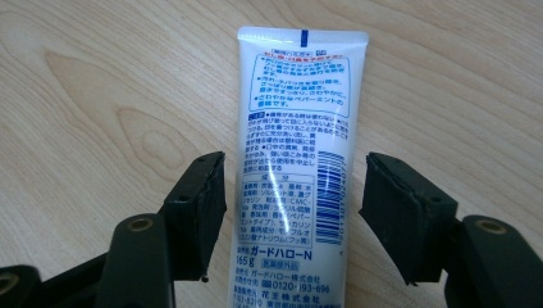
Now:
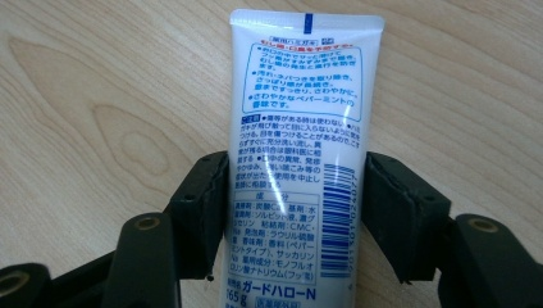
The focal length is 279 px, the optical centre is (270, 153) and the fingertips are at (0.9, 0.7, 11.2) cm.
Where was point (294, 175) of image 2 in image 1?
[293, 160]
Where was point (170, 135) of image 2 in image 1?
[185, 133]
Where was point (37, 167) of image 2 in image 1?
[67, 162]
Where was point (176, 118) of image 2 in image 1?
[190, 119]
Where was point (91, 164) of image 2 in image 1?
[115, 159]
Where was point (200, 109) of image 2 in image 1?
[211, 111]
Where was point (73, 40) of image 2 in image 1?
[101, 53]
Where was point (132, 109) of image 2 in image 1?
[152, 112]
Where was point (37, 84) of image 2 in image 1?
[69, 91]
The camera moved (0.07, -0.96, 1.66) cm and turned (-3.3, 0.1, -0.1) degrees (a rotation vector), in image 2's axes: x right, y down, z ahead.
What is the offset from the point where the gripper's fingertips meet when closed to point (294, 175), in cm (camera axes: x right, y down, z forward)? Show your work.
In image 1: (293, 160)
Lens distortion: small
With the camera's turn undone = (293, 160) rotated by (3.3, -0.1, 0.1) degrees = (293, 144)
Disparity in y = 144 - 175 = -31 px
Pixels from centre = 144 - 153 = -9 px
Depth = (focal length × move down - pixels from centre × move ahead) / disparity = (279 × (-0.96) - (-9) × 1.66) / (-31) = (-267.84 - (-14.94)) / (-31) = -252.9 / (-31) = 8.2 cm
Right of the camera = (x - centre x) × depth / focal length = (294 - 270) × 8.2 / 279 = 0.7 cm
Down from the camera = (y - centre y) × depth / focal length = (175 - 153) × 8.2 / 279 = 0.6 cm
From the fingertips = (right, down, depth) - fingertips = (0.7, 0.6, 8.2) - (0.9, 0.7, 11.2) = (-0.2, -0.1, -3.0) cm
Between the fingers? maybe
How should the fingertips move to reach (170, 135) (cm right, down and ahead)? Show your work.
In image 1: (185, 133)
Lens distortion: small
With the camera's turn undone = (185, 133) rotated by (3.3, -0.1, 0.1) degrees = (184, 117)
Disparity in y = 117 - 135 = -18 px
Pixels from centre = 117 - 153 = -36 px
Depth = (focal length × move down - pixels from centre × move ahead) / disparity = (279 × (-0.96) - (-36) × 1.66) / (-18) = (-267.84 - (-59.76)) / (-18) = -208.08 / (-18) = 11.6 cm
Right of the camera = (x - centre x) × depth / focal length = (170 - 270) × 11.6 / 279 = -4.2 cm
Down from the camera = (y - centre y) × depth / focal length = (135 - 153) × 11.6 / 279 = -0.7 cm
From the fingertips = (right, down, depth) - fingertips = (-4.2, -0.7, 11.6) - (0.9, 0.7, 11.2) = (-5.1, -1.4, 0.4) cm
Between the fingers? no
